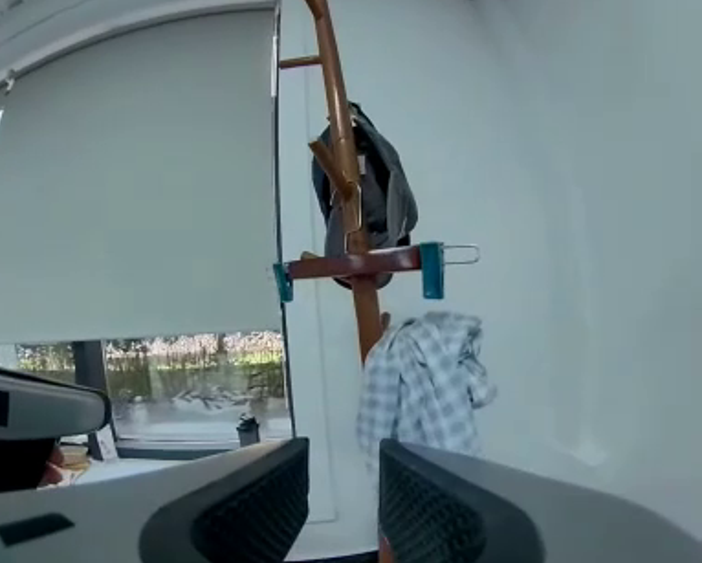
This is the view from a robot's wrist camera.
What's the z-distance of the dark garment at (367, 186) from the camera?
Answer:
Approx. 383 mm.
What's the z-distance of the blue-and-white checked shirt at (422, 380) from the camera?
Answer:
Approx. 284 mm.
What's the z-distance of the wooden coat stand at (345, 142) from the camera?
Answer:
Approx. 381 mm.
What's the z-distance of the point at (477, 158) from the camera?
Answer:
Approx. 961 mm.
